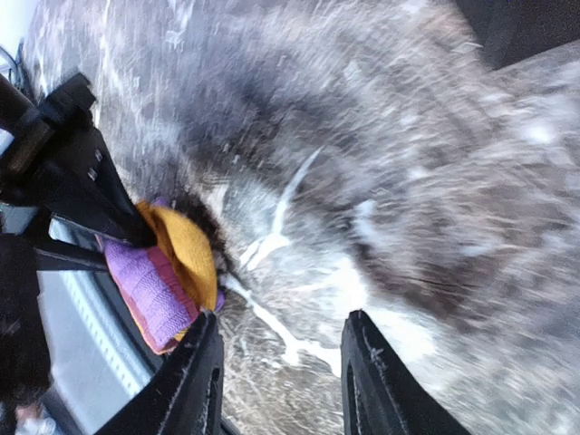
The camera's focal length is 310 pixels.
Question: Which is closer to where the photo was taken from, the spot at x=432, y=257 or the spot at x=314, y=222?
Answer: the spot at x=432, y=257

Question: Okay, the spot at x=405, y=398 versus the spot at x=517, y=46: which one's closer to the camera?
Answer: the spot at x=405, y=398

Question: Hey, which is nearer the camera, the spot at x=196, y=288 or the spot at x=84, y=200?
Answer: the spot at x=84, y=200

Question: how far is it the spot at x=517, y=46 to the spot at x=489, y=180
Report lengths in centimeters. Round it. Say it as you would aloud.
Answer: five centimetres

